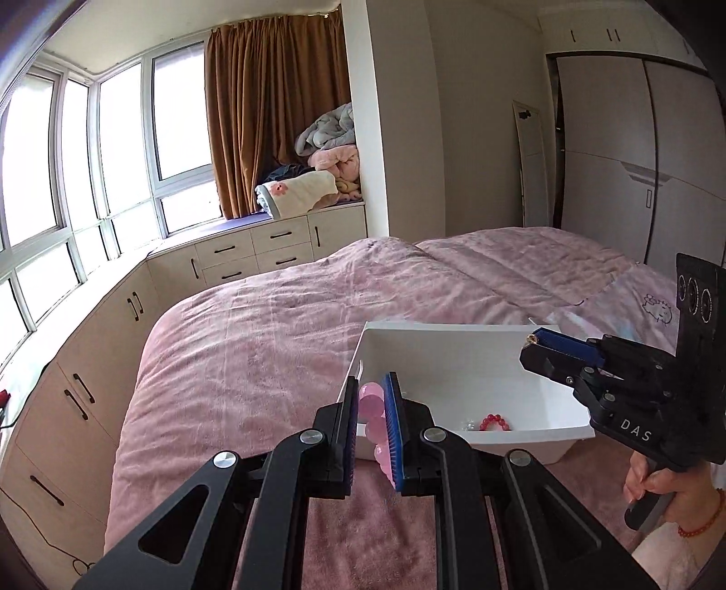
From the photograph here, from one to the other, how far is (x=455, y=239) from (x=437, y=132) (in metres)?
0.753

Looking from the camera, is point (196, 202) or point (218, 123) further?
point (196, 202)

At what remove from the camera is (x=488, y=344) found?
0.365 meters

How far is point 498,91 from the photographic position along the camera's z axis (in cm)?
135.7

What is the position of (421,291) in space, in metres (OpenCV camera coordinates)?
(0.118, -0.047, 0.586)

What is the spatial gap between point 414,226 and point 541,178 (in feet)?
4.460

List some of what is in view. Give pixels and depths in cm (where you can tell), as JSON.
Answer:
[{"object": "bracelet", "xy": [495, 423]}, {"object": "bed", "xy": [272, 345], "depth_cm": 51.8}, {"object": "box", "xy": [458, 359], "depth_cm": 39.2}]

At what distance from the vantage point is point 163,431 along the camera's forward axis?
33.9 cm

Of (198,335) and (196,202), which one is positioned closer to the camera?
(198,335)

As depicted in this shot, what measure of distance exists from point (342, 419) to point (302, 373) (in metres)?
0.388

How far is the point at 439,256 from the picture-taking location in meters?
0.854

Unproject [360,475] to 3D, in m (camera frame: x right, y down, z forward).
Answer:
(-0.007, 0.202, 0.307)

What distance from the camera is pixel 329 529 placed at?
0.244m

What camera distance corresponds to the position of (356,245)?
85.2 cm

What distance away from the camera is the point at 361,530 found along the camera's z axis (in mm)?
243

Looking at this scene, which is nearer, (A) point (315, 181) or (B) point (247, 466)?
(B) point (247, 466)

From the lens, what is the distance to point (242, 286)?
736 millimetres

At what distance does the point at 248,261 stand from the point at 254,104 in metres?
1.170
